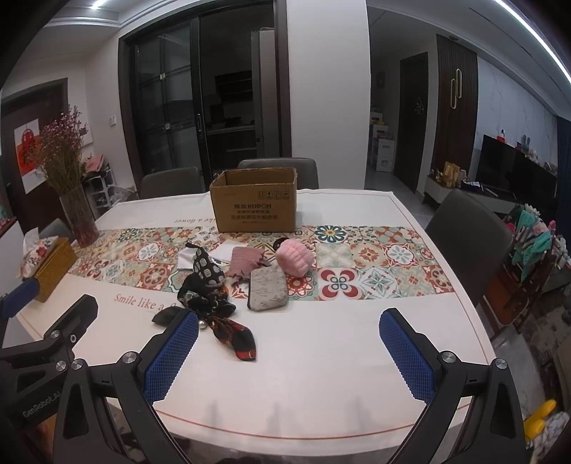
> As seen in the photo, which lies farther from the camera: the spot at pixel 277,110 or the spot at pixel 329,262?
the spot at pixel 277,110
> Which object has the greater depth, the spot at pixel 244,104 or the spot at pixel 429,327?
the spot at pixel 244,104
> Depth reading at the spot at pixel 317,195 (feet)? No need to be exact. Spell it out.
three feet
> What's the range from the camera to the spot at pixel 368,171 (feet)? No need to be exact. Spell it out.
eleven feet
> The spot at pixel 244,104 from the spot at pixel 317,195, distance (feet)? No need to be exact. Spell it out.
eleven feet
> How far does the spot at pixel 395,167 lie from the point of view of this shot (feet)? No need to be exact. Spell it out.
eleven feet
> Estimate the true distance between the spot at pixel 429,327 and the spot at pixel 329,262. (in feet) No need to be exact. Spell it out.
one foot
